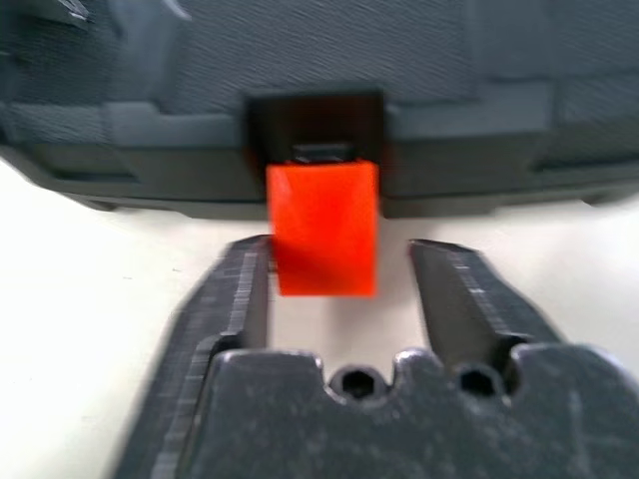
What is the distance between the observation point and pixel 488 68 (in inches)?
3.38

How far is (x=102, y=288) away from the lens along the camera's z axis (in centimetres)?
14.0

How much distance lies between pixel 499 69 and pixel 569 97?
0.053 feet

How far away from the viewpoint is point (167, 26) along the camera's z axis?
97 millimetres

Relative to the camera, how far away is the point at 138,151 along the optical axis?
95 millimetres

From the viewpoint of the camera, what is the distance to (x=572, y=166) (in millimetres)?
101

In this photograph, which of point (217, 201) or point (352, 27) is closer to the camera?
point (352, 27)

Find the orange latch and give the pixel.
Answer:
(324,227)

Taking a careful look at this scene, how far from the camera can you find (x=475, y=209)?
4.83 inches

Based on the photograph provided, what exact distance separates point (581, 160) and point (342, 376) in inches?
3.40

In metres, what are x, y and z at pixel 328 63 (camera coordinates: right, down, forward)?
(0.003, -0.040, 0.089)

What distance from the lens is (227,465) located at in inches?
1.75

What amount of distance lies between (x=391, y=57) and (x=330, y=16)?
19 mm

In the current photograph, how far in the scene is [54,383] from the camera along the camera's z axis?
0.129m

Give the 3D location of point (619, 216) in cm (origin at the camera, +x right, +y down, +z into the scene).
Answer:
(9.5, -0.7, 12.2)

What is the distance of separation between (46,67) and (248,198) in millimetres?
61

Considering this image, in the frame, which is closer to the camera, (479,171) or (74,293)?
(479,171)
